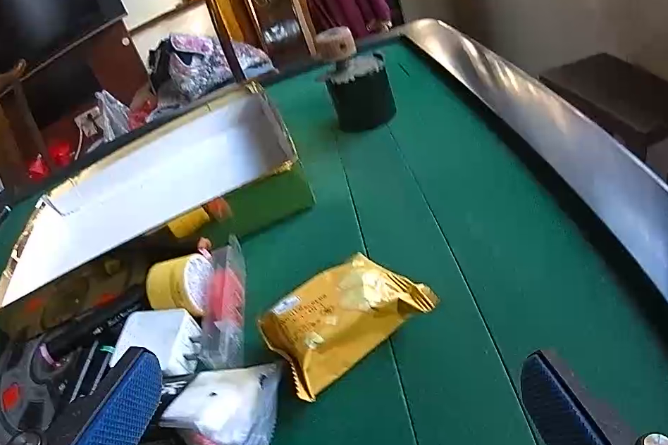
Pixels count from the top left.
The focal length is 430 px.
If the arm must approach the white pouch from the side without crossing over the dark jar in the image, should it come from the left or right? Left
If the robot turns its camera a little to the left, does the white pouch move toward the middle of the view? Yes
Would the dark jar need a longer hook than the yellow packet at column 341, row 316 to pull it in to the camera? Yes
